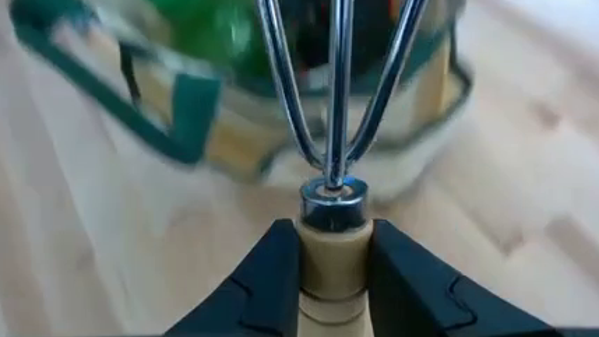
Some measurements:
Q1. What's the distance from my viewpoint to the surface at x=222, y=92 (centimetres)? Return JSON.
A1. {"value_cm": 19.2}

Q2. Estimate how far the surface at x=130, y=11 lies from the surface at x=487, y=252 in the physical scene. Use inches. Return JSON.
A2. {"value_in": 9.3}

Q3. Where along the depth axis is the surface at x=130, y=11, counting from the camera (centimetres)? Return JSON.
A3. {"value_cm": 23.3}

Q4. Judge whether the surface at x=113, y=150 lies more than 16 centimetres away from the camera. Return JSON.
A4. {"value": true}

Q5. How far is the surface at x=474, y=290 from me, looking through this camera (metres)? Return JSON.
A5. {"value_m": 0.072}

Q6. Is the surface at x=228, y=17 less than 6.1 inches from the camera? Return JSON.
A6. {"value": false}

